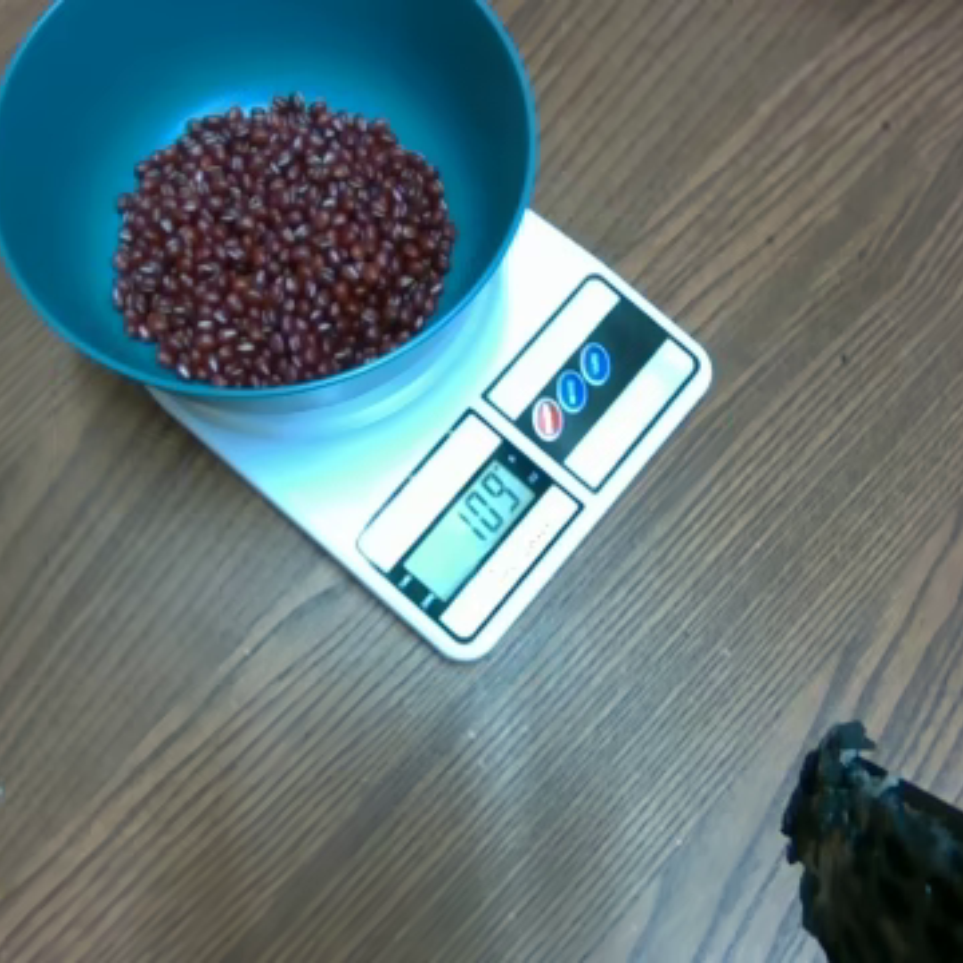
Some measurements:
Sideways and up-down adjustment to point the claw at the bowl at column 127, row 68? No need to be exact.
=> left 0.09 m and up 0.07 m
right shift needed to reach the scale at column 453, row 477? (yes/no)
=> yes
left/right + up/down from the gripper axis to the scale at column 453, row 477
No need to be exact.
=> right 0.02 m and down 0.06 m
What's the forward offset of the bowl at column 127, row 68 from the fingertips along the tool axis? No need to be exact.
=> 0.26 m
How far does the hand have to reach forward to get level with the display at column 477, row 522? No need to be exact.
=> 0.20 m
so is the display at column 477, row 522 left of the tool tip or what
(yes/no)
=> no
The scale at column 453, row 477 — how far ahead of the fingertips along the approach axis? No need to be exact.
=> 0.21 m
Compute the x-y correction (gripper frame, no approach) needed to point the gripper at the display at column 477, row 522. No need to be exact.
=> right 0.03 m and down 0.08 m
